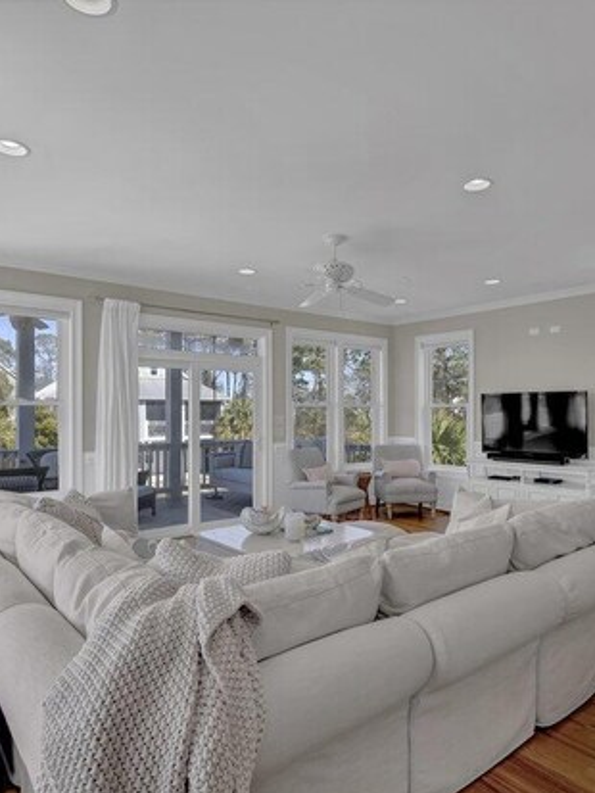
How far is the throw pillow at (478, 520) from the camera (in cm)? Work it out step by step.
Opposite edges: (445, 533), (511, 510)
Real size ≈ 36.6 cm
Apparent size = √((511 − 445)² + (533 − 510)²) = 70 px
Focal length ≈ 550 px
Distance from the camera = focal length × real size / apparent size = 550 × 36.6 / 70 = 287.6 cm
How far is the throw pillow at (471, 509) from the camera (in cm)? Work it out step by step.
Opposite edges: (444, 529), (492, 501)
Real size ≈ 32.5 cm
Apparent size = √((492 − 444)² + (529 − 501)²) = 56 px
Distance from the camera = focal length × real size / apparent size = 550 × 32.5 / 56 = 319.2 cm
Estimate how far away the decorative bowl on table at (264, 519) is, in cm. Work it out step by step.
Opposite edges: (239, 519), (282, 522)
Real size ≈ 31.7 cm
Apparent size = √((282 − 239)² + (522 − 519)²) = 43 px
Distance from the camera = focal length × real size / apparent size = 550 × 31.7 / 43 = 405.5 cm
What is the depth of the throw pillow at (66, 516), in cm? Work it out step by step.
Opposite edges: (38, 499), (102, 536)
Real size ≈ 38.1 cm
Apparent size = √((102 − 38)² + (536 − 499)²) = 74 px
Distance from the camera = focal length × real size / apparent size = 550 × 38.1 / 74 = 283.2 cm
